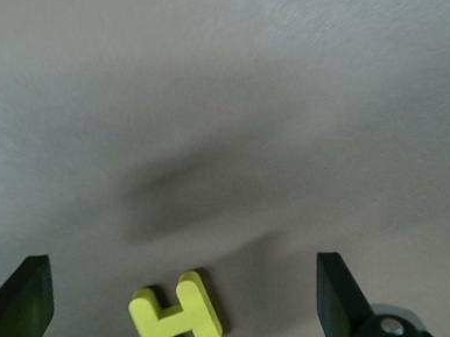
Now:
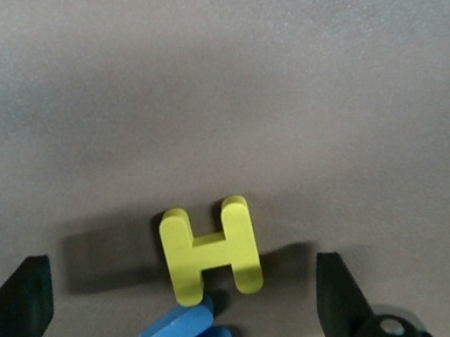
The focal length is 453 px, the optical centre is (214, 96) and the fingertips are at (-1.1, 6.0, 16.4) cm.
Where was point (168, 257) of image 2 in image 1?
[139, 329]
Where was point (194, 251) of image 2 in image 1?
[159, 323]
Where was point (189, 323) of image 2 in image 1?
out of view
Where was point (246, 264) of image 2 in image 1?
[204, 327]
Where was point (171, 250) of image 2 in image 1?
[141, 324]
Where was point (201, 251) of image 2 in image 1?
[165, 322]
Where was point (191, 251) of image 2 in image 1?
[157, 324]
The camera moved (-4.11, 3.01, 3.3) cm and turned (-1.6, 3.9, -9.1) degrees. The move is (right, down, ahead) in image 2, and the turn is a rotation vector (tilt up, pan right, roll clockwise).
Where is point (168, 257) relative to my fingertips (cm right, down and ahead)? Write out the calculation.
Match in image 1: (139, 329)
Lens distortion: small
With the camera's turn undone = (139, 329) rotated by (1.6, -3.9, 9.1) degrees = (73, 300)
Shift in x = 73 - 168 = -95 px
Pixels from centre = 73 - 214 = -141 px
Depth = (focal length · move right - pixels from centre · move ahead) / shift = (453 · (-4.11) - (-141) · 3.3) / (-95) = (-1861.83 - (-465.3)) / (-95) = -1396.53 / (-95) = 14.7 cm
Right of the camera = (x - centre x) · depth / focal length = (168 - 214) · 14.7 / 453 = -1.5 cm
Down from the camera = (y - centre y) · depth / focal length = (257 - 96) · 14.7 / 453 = 5.2 cm
Offset = (right, down, depth) - fingertips = (-1.5, 5.2, 14.7) - (-1.1, 6.0, 16.4) = (-0.4, -0.8, -1.7) cm
Would closing now pinch that exact spot? yes
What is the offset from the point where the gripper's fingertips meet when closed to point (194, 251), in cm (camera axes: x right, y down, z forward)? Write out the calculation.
Match in image 1: (159, 323)
Lens distortion: small
With the camera's turn undone = (159, 323) rotated by (1.6, -3.9, 9.1) degrees = (94, 296)
Shift in x = 94 - 194 = -100 px
Pixels from centre = 94 - 214 = -120 px
Depth = (focal length · move right - pixels from centre · move ahead) / shift = (453 · (-4.11) - (-120) · 3.3) / (-100) = (-1861.83 - (-396)) / (-100) = -1465.83 / (-100) = 14.7 cm
Right of the camera = (x - centre x) · depth / focal length = (194 - 214) · 14.7 / 453 = -0.6 cm
Down from the camera = (y - centre y) · depth / focal length = (251 - 96) · 14.7 / 453 = 5.0 cm
Offset = (right, down, depth) - fingertips = (-0.6, 5.0, 14.7) - (-1.1, 6.0, 16.4) = (0.5, -1.0, -1.7) cm
Would closing now pinch that exact spot? maybe
